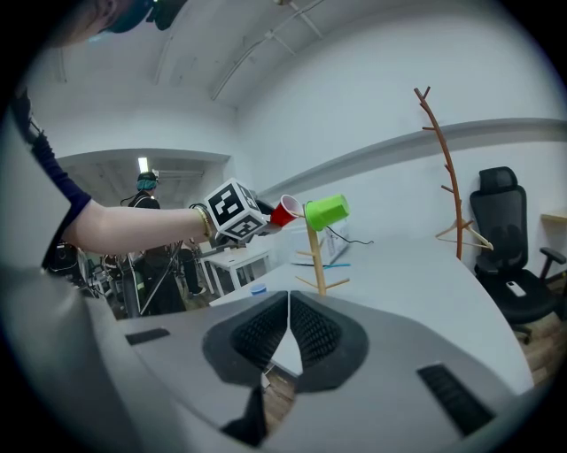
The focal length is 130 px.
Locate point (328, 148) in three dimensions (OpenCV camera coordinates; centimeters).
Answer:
(34.0, -64.6, 103.4)

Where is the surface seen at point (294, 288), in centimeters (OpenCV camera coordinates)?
(2.7, 29.9, 56.8)

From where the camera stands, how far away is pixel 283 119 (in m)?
1.26

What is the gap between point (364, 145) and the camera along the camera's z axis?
0.85 metres

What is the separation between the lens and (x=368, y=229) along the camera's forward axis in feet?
3.39

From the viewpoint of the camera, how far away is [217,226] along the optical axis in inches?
7.82

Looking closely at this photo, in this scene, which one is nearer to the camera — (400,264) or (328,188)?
(400,264)

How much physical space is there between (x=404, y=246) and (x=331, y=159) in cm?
85.7

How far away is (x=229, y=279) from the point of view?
2.62m

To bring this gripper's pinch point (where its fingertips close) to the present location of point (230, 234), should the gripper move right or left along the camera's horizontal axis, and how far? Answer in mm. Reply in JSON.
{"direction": "left", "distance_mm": 93}

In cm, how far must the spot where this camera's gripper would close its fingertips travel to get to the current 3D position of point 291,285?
55.7

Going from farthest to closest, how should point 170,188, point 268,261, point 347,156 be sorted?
point 170,188
point 268,261
point 347,156

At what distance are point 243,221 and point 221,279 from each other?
3055 millimetres

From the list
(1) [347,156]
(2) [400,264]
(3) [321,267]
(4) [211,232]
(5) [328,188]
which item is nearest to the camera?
(4) [211,232]

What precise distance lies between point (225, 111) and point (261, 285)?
2.56 meters

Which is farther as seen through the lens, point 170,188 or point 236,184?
point 170,188

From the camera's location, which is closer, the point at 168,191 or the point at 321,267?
the point at 321,267

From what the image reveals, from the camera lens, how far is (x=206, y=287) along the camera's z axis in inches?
91.67

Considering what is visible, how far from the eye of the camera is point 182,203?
167.02 inches

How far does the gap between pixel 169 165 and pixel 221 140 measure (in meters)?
2.36

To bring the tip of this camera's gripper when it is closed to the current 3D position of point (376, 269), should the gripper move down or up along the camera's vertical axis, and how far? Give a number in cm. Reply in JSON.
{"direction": "down", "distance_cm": 16.4}

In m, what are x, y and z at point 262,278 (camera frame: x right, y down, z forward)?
(-0.156, 0.333, 0.763)

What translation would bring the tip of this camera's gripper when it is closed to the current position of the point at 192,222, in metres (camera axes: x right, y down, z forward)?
(-0.171, -0.054, 0.110)

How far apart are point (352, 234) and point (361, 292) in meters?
0.79

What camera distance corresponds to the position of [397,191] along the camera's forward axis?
852 mm

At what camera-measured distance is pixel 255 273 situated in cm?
202.2

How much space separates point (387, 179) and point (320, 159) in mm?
588
